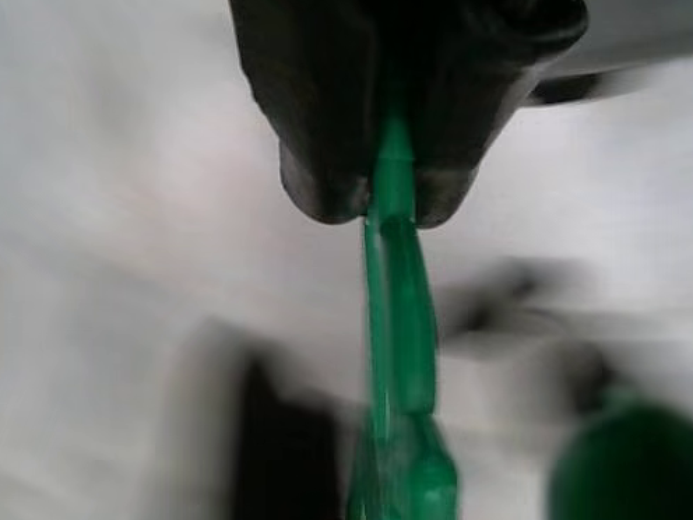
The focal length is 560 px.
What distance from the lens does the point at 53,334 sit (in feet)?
2.293

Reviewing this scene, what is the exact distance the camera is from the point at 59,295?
2.281 ft

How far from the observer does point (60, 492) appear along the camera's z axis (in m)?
0.726

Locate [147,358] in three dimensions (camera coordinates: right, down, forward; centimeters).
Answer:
(-25.5, 12.6, 70.7)

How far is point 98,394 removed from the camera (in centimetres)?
70.9

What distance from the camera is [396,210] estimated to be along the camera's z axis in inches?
2.73

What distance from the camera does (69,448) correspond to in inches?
28.21

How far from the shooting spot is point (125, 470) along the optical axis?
0.725 meters

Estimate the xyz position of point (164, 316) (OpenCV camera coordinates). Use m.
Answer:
(-0.232, 0.072, 0.702)

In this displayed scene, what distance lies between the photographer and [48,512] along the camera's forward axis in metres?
0.730

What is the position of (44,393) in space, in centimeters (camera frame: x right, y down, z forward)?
(-39.1, 17.2, 70.6)

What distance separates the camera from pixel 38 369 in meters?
0.702

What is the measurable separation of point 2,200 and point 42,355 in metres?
0.202
